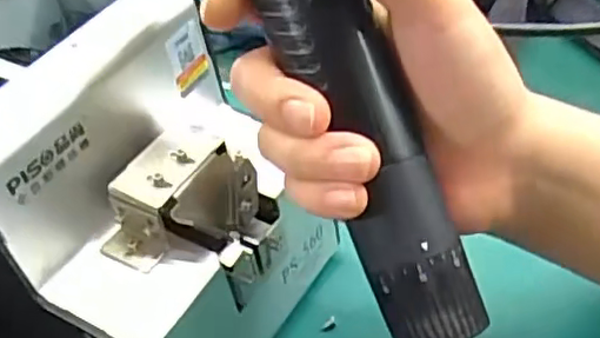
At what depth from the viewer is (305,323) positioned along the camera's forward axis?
349 millimetres

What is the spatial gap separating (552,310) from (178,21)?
211 mm

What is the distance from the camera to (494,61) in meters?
0.23

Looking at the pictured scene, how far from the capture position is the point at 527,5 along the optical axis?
48.7cm

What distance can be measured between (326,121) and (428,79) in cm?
3.7

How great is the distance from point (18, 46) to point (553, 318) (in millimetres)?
278

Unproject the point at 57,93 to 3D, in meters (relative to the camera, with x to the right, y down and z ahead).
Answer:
(-0.090, -0.028, 0.274)

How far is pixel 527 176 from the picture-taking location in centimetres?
25.0

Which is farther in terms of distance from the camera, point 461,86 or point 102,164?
point 102,164

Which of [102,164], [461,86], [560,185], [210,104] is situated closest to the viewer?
[461,86]

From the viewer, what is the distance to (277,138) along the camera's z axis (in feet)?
0.78

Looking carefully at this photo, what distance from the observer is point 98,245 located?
289mm

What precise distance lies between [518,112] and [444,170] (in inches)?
1.23

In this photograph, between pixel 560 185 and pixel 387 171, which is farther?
pixel 560 185

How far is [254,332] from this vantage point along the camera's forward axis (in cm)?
32.3

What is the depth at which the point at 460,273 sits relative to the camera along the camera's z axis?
0.755 ft

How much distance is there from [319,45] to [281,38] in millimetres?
16

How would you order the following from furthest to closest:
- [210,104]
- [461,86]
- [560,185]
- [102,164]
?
[210,104]
[102,164]
[560,185]
[461,86]

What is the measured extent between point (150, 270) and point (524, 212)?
14.4 centimetres

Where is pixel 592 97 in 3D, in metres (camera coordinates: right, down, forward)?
(0.176, -0.043, 0.423)

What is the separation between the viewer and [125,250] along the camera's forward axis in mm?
287

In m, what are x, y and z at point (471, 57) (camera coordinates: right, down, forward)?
(0.054, -0.035, 0.225)
